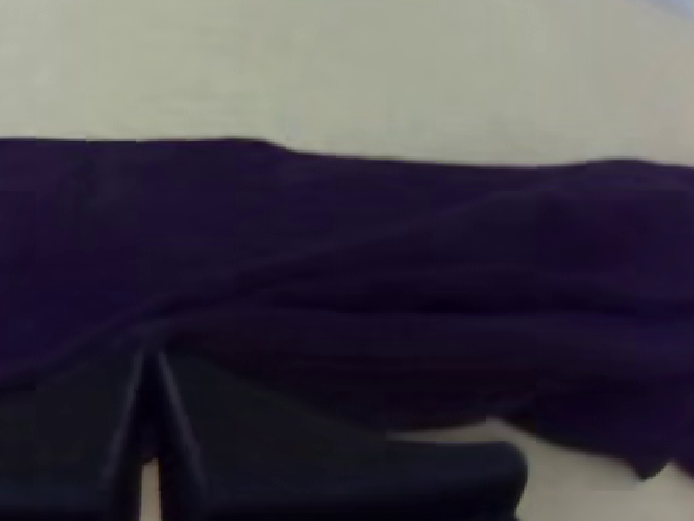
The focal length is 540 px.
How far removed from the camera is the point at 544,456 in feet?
0.778

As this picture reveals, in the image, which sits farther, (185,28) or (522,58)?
(522,58)

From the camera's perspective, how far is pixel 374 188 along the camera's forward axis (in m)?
0.250

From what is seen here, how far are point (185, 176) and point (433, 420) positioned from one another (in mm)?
155

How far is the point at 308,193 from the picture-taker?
9.52 inches

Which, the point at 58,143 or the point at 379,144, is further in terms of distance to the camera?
the point at 379,144

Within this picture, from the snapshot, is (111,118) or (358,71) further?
(358,71)

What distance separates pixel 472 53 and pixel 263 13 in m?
0.142

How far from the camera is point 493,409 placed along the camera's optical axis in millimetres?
235

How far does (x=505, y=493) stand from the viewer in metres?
0.050

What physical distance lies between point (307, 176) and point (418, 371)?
0.329 feet

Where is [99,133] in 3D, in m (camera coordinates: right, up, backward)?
(-0.123, 0.065, -0.245)

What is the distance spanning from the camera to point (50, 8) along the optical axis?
0.273 metres

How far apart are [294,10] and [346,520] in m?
0.327

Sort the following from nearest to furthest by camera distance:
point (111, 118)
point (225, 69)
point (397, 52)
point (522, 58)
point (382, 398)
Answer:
point (382, 398)
point (111, 118)
point (225, 69)
point (397, 52)
point (522, 58)

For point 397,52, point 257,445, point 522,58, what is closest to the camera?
point 257,445

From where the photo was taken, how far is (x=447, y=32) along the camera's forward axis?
1.130ft

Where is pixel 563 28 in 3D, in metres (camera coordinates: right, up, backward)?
(0.192, 0.175, -0.390)

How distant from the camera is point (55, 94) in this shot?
24.8 cm

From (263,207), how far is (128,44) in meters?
0.138

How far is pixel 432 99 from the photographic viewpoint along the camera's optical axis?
1.019 feet

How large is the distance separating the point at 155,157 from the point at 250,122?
0.187 ft

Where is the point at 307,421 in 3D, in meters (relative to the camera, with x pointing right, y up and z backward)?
(-0.004, -0.020, -0.065)
